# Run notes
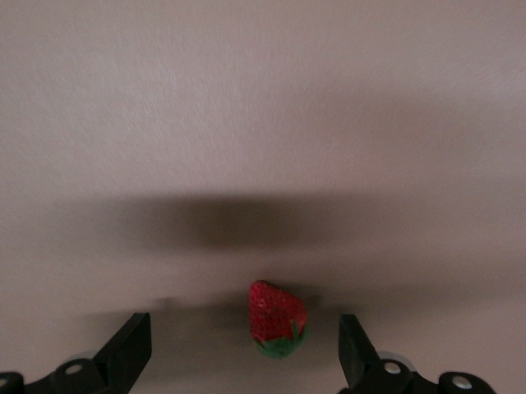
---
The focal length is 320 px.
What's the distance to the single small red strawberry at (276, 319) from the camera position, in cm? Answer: 15.1 centimeters
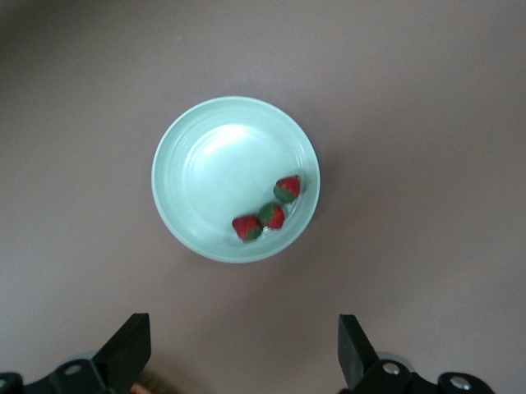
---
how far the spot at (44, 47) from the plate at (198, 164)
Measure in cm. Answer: 21.7 centimeters
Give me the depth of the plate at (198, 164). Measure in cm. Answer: 38.9 centimeters
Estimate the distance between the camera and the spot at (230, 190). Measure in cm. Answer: 39.7 centimeters
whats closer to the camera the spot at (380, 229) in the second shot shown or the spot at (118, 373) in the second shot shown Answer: The spot at (118, 373) in the second shot shown
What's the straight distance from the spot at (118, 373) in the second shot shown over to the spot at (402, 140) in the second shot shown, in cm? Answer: 38.1 centimeters
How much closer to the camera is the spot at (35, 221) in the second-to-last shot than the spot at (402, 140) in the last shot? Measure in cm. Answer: 24.0 centimeters
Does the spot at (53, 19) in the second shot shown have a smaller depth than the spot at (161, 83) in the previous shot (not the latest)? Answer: No
